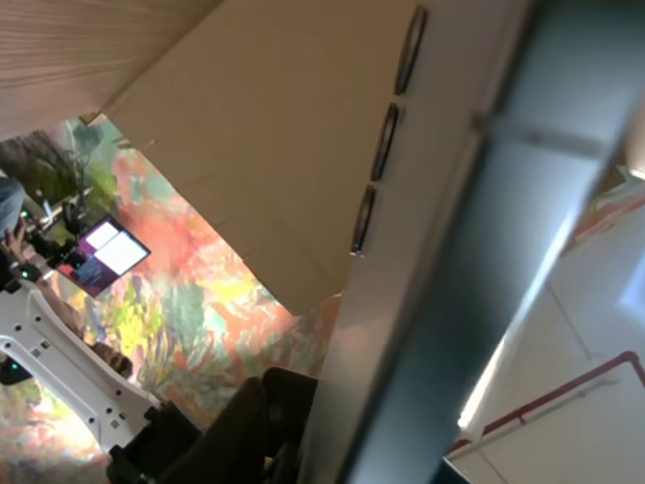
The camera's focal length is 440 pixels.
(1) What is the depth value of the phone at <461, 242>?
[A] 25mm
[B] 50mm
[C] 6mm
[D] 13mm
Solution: B
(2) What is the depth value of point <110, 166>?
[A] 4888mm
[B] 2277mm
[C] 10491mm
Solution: B
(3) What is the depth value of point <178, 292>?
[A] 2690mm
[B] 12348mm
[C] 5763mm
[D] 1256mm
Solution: A
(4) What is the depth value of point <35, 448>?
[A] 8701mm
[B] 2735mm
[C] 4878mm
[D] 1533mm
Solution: B
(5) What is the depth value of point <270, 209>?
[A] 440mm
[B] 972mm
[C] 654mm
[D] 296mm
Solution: B
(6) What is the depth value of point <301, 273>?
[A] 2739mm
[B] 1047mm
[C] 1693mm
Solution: B
